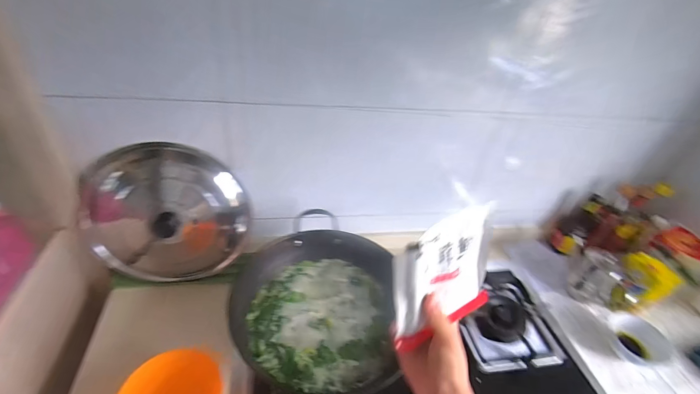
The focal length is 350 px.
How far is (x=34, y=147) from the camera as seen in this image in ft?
2.108

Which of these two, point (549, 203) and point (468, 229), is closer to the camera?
point (468, 229)

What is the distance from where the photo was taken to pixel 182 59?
23.89 inches

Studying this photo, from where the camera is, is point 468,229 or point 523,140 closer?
point 468,229

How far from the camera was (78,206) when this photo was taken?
73.0cm

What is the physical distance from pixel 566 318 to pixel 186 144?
0.976 metres

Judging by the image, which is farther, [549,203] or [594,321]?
[549,203]

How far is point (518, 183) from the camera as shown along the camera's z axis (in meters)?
0.937

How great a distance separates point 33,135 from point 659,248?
4.758ft

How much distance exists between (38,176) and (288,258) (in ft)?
1.653

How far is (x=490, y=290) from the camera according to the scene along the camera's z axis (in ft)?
2.817

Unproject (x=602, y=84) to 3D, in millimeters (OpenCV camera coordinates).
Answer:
(581, -260, 804)

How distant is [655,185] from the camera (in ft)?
3.118

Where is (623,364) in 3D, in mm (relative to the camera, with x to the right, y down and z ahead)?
(617, 376, 786)

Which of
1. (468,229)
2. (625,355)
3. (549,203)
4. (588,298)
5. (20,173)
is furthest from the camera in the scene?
(549,203)

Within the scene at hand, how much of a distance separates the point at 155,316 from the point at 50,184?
0.332 m

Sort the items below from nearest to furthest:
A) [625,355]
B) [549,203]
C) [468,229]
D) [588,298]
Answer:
[468,229] < [625,355] < [588,298] < [549,203]

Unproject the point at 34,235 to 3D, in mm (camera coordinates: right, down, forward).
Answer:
(-600, 72, 664)

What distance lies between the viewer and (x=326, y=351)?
620 mm

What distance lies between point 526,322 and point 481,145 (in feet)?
1.422

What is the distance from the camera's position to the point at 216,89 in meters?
0.642

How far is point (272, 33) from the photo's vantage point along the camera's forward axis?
61.0cm

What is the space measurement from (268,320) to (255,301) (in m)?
0.050
